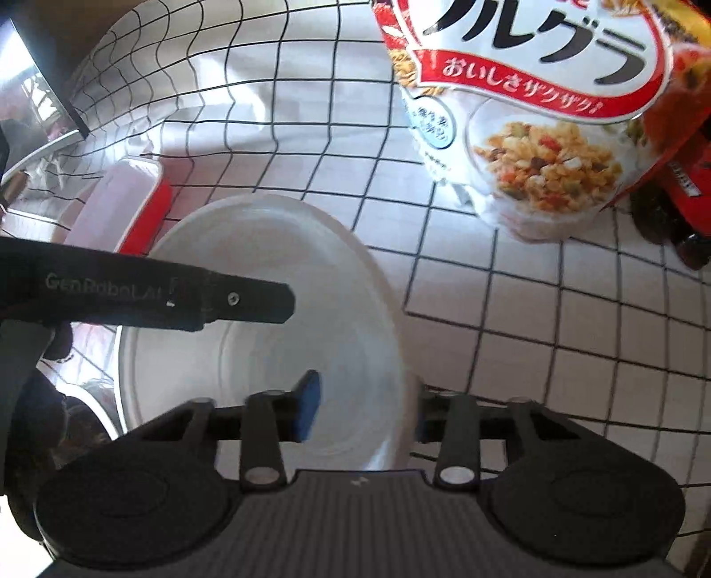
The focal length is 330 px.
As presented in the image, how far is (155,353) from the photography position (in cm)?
14.0

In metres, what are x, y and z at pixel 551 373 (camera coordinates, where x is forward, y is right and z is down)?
(0.168, 0.112, 0.042)

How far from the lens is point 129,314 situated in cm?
8.2

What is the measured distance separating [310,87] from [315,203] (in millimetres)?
100

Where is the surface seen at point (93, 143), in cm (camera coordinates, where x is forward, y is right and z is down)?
(34.7, -41.2, -24.4)

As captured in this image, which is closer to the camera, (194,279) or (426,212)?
(194,279)

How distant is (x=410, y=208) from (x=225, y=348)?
149 mm

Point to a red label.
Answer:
(684, 191)

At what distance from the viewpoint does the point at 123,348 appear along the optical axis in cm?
12.9

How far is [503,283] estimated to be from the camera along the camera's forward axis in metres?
0.191

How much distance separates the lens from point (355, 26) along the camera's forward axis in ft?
0.665

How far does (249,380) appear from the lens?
0.518 ft

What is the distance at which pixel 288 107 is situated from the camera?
0.234 metres

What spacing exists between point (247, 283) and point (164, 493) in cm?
8.3

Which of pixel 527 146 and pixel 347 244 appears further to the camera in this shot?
pixel 527 146

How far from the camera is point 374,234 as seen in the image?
219 mm

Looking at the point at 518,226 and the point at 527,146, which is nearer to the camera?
the point at 527,146

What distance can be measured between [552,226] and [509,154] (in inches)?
2.20
